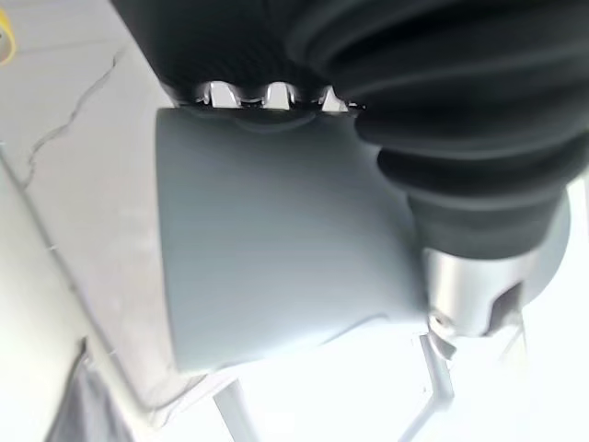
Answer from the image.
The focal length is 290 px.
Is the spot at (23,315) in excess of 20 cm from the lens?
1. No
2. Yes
2.
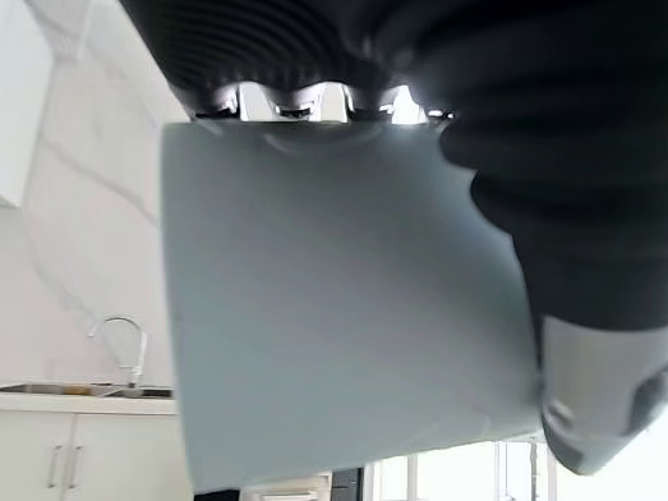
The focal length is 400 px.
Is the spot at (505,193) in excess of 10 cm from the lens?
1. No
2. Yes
1.
